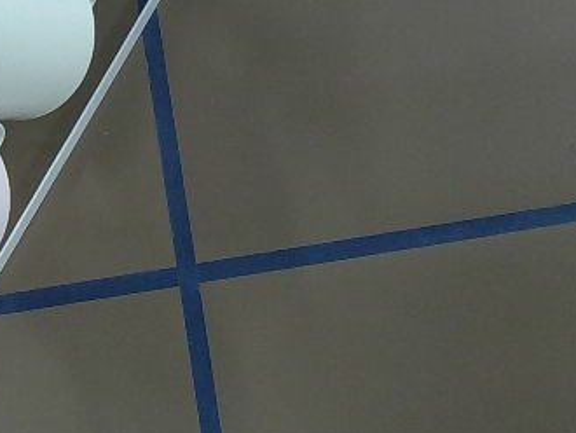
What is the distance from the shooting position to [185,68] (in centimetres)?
41.9

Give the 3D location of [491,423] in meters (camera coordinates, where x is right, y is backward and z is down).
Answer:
(0.098, -0.409, 0.100)

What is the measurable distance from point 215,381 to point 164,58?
167 mm

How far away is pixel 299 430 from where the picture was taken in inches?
15.86

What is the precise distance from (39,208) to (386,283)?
0.179 meters

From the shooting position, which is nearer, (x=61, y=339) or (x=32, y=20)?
(x=32, y=20)

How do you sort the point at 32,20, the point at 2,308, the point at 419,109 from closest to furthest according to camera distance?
the point at 32,20 → the point at 2,308 → the point at 419,109

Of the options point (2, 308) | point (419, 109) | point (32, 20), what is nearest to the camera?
point (32, 20)

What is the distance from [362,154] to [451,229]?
0.058 m

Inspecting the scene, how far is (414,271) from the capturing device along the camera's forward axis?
415 mm

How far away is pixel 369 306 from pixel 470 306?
0.165 feet

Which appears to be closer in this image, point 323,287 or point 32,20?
point 32,20

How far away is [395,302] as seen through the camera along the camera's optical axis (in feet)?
1.354

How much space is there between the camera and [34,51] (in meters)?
0.295

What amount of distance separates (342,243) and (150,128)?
0.115 m

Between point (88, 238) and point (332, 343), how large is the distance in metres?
0.133

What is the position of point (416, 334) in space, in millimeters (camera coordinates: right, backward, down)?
(63, -412, 58)

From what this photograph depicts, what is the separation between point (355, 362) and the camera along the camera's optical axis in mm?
408

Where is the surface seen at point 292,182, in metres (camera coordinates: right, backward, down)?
(0.002, -0.416, -0.017)

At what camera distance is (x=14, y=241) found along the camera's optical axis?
40.0 cm

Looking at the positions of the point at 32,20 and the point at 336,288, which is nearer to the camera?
the point at 32,20

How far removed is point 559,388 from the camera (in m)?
0.413

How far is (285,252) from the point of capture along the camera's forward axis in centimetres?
41.2
